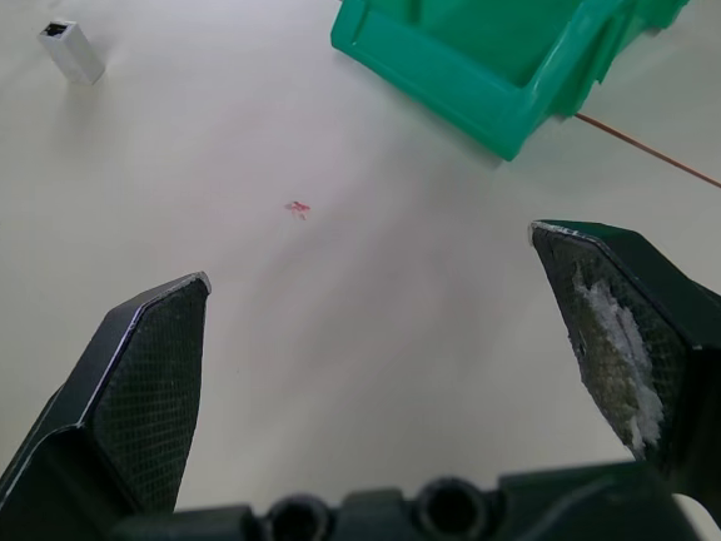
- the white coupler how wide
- 2.6 centimeters
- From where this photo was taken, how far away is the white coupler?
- 29.4 centimeters
